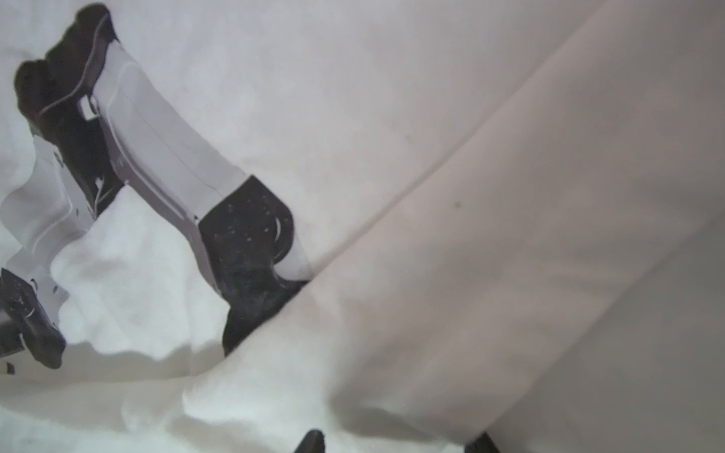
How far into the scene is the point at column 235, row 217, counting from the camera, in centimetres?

12.1 centimetres

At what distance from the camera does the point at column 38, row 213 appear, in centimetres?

18.1 centimetres

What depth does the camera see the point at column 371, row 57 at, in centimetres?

8.8 centimetres

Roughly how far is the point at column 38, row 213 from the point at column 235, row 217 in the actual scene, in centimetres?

12.7 centimetres

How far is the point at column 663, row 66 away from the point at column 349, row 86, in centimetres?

6.8 centimetres

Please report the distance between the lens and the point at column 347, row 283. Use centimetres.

9.6 centimetres

